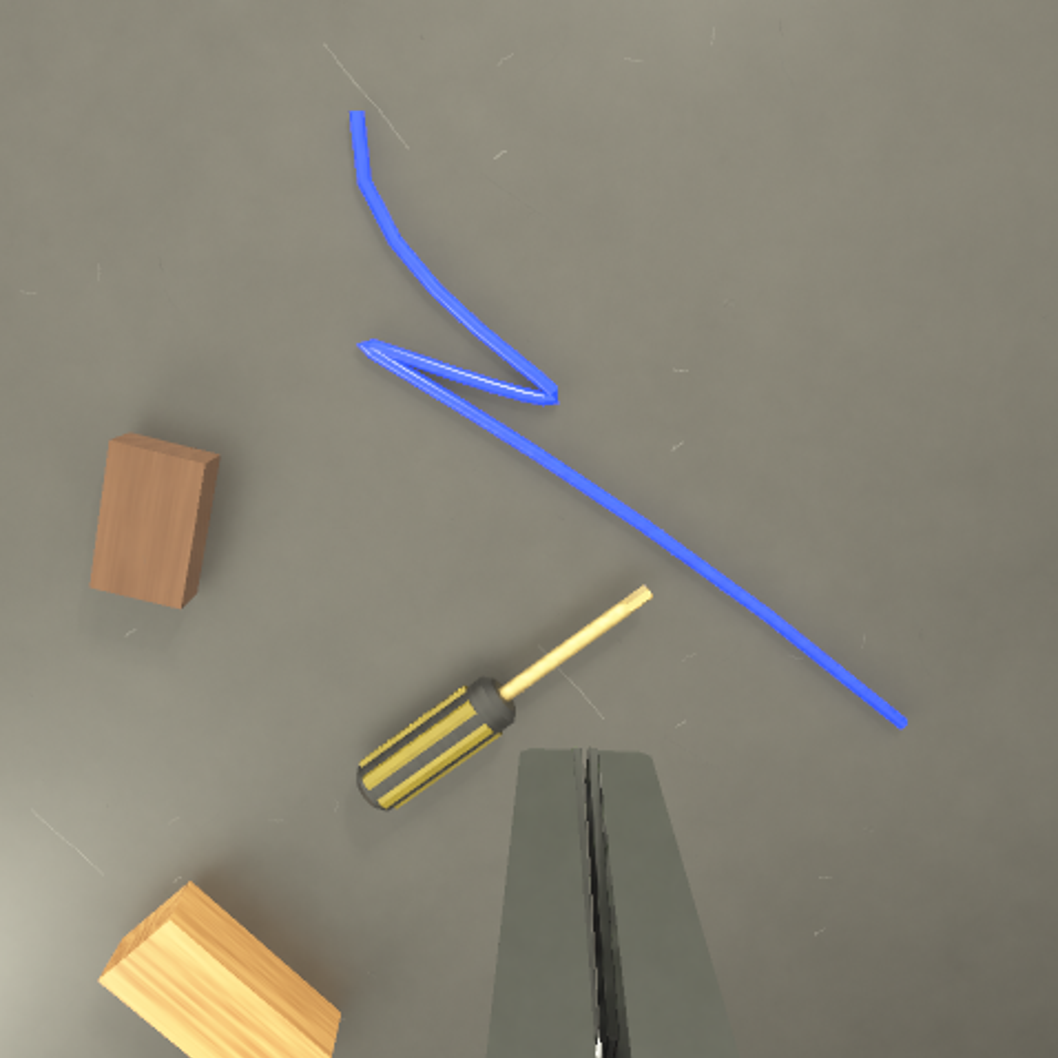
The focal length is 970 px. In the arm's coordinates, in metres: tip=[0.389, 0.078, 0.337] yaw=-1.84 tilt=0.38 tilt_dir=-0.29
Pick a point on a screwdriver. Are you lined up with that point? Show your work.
Screwdriver: pixel (465, 722)
Where the gripper would land: (526, 441)
Error right in the image ≈ -0.019 m
Error up in the image ≈ -0.104 m
Image right, in the arm's axes = (cos(yaw), sin(yaw)) = (cos(-1.84), sin(-1.84)) = (-0.266, -0.964)
Image up, in the arm's axes = (-sin(yaw), cos(yaw)) = (0.964, -0.266)
Move = error right × image right + error up × image up = -0.019 × (-0.266, -0.964) + (-0.104) × (0.964, -0.266) = (-0.095, 0.046) m
Target = tip + move = (0.389, 0.078) + (-0.095, 0.046) = (0.294, 0.124) m
Length of the move = √((-0.095)² + 0.046²) = 0.106 m
Lined up (within 0.02 m)? 0.106 ≥ 0.02, so no
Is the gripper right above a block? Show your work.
Block: pixel (153, 519)
Where the gripper would land: (526, 441)
Error right in the image ≈ -0.132 m
Error up in the image ≈ -0.029 m
Image right, in the arm's axes = (cos(yaw), sin(yaw)) = (cos(-1.84), sin(-1.84)) = (-0.266, -0.964)
Image up, in the arm's axes = (-sin(yaw), cos(yaw)) = (0.964, -0.266)
Move = error right × image right + error up × image up = -0.132 × (-0.266, -0.964) + (-0.029) × (0.964, -0.266) = (0.007, 0.135) m
Target = tip + move = (0.389, 0.078) + (0.007, 0.135) = (0.396, 0.213) m
Length of the move = √(0.007² + 0.135²) = 0.135 m
Lined up (within 0.02 m)? 0.135 ≥ 0.02, so no
